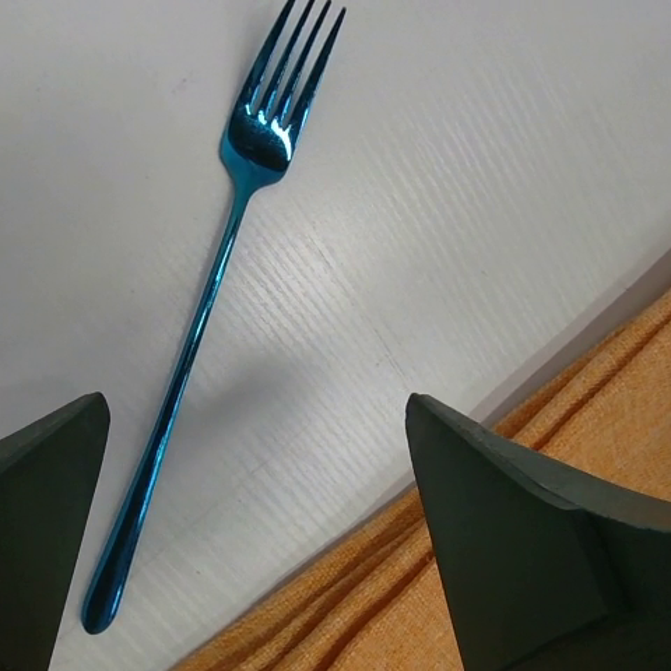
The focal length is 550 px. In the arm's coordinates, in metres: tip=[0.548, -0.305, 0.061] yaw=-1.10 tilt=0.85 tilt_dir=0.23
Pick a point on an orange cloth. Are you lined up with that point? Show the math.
Orange cloth: at (622, 415)
Going straight down, the gripper lands at: (225, 386)
Offset right in the image ≈ 0.155 m
Offset up in the image ≈ -0.015 m
Image right, in the arm's axes = (cos(yaw), sin(yaw)) = (cos(-1.10), sin(-1.10)) = (0.454, -0.891)
Image up, in the arm's axes = (-sin(yaw), cos(yaw)) = (0.891, 0.454)
Move = offset right · image right + offset up · image up = 0.155 · (0.454, -0.891) + (-0.015) · (0.891, 0.454) = (0.057, -0.145) m
Goal = tip + move = (0.548, -0.305) + (0.057, -0.145) = (0.605, -0.450) m
Length of the move = √(0.057² + (-0.145)²) = 0.156 m
Lined up (within 0.02 m)? 0.156 ≥ 0.02, so no
